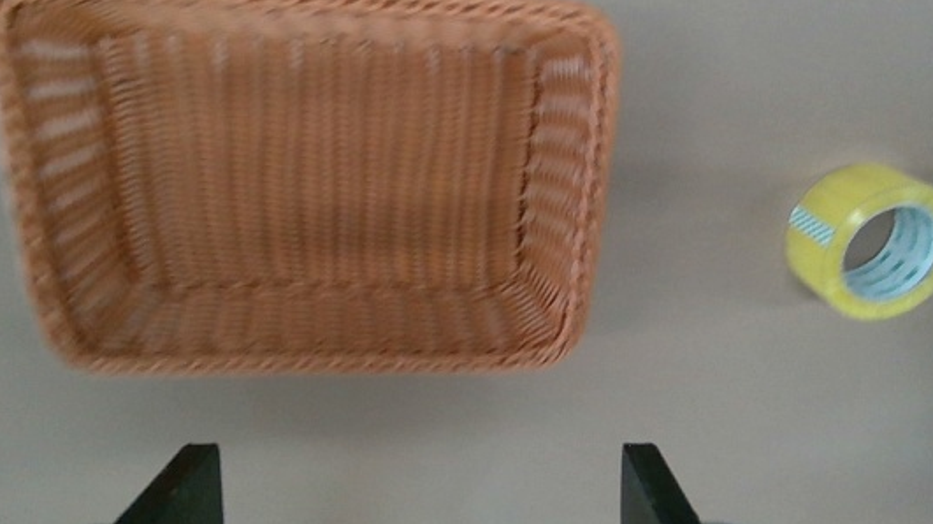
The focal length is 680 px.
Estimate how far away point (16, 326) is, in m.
0.473
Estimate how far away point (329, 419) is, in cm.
53.4
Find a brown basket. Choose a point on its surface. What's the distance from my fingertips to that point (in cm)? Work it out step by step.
Where the fingertips would meet: pixel (423, 458), depth ≈ 16.4 cm
Brown basket: pixel (39, 266), depth ≈ 39.3 cm
Ahead = object depth - fingertip depth = 39.3 - 16.4 = 22.9 cm
Right of the fingertips ≈ -23.8 cm
Down from the fingertips ≈ -2.4 cm
Distance = √(ahead² + right² + down²) = √(22.9² + (-23.8)² + (-2.4)²) = 33.1 cm
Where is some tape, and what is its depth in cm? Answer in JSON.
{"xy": [875, 241], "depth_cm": 54.4}
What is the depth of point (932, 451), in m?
0.632
